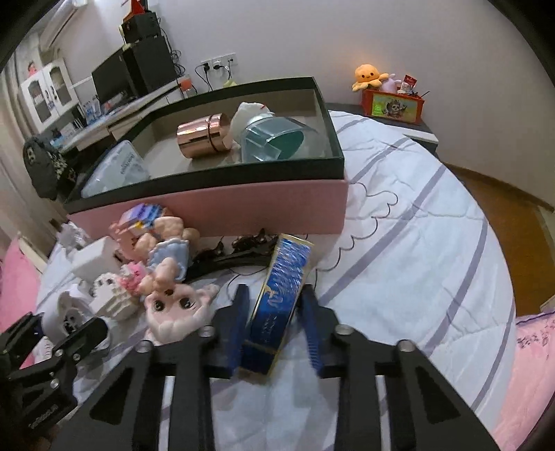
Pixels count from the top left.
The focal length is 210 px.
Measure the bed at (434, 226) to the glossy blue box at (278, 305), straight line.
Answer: 13.1 cm
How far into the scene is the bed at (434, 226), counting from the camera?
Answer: 13.1 cm
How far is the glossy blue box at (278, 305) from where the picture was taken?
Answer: 10.4 cm
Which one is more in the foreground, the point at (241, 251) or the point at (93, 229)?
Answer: The point at (241, 251)
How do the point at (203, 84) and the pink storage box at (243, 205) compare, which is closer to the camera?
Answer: The pink storage box at (243, 205)
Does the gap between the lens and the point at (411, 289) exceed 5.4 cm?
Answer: Yes
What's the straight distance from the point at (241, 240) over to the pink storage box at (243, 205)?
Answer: 2.5 cm
